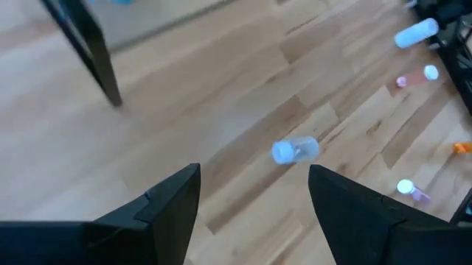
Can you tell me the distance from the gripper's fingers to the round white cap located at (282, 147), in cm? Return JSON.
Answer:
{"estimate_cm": 23.5}
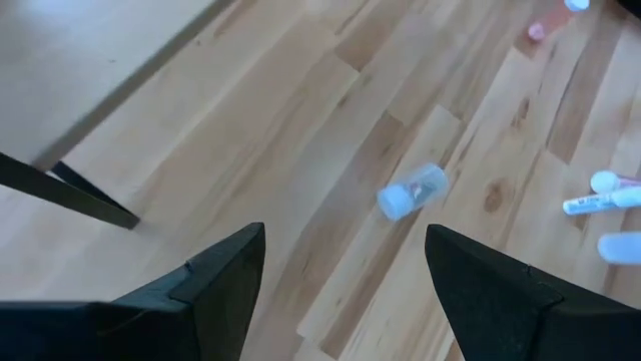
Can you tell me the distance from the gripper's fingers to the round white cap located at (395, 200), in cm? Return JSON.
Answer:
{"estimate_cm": 19.5}
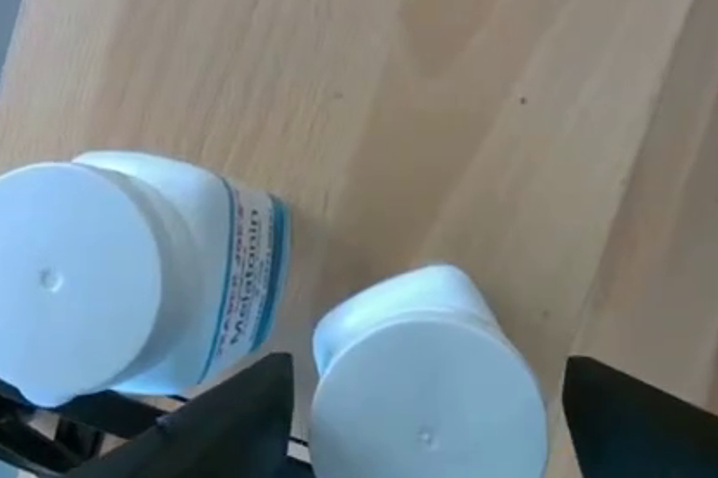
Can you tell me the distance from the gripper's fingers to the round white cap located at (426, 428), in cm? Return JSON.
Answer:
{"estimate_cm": 2.5}
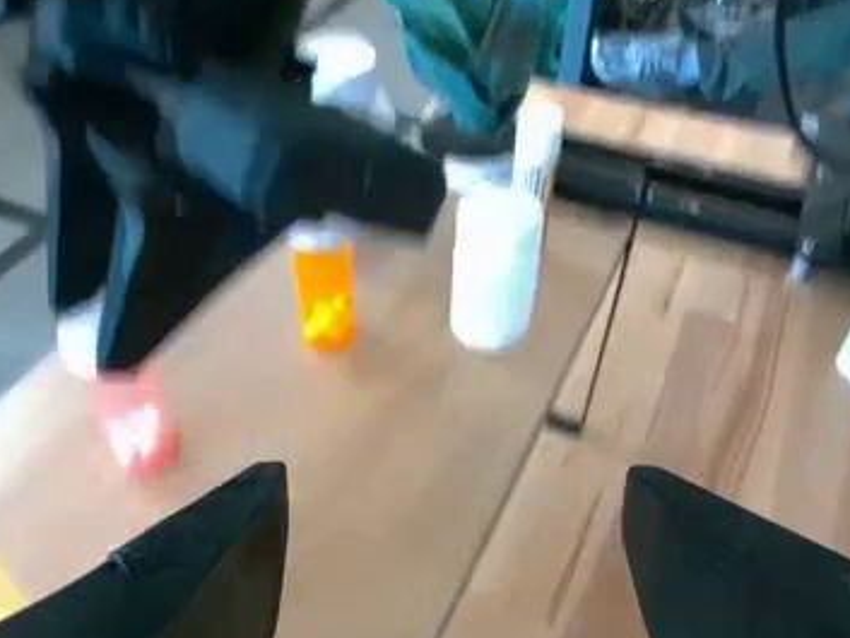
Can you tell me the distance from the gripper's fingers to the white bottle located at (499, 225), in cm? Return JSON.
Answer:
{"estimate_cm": 19.5}
